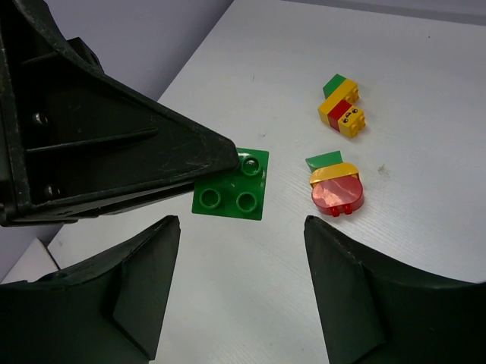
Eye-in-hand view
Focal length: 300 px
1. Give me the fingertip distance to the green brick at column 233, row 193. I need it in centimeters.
2.2
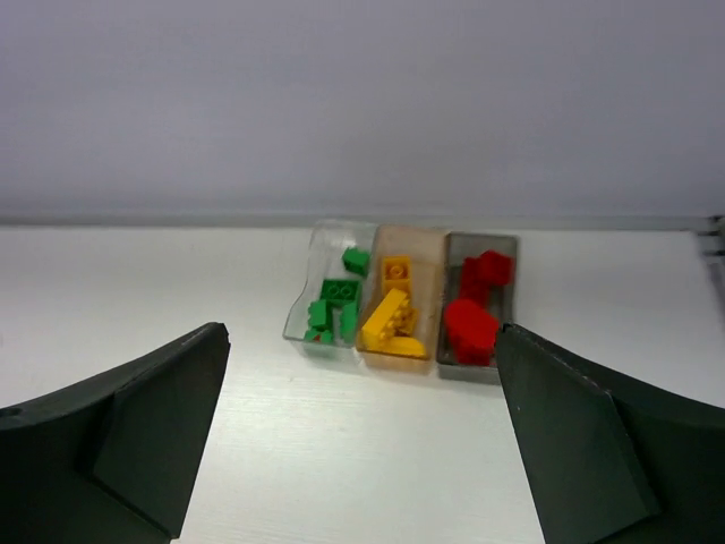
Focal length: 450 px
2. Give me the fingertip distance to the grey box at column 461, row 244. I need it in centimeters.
40.2
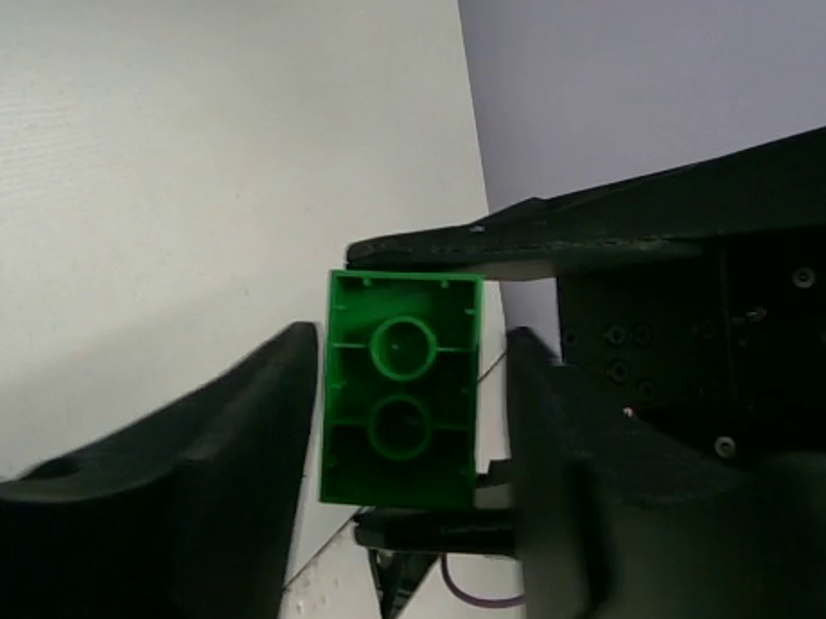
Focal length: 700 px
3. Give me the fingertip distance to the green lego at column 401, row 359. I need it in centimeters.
1.3
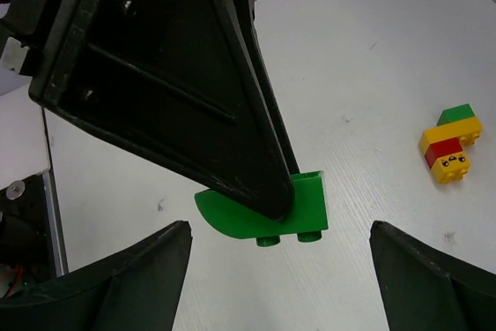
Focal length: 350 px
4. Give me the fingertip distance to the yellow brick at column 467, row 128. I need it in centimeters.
34.0
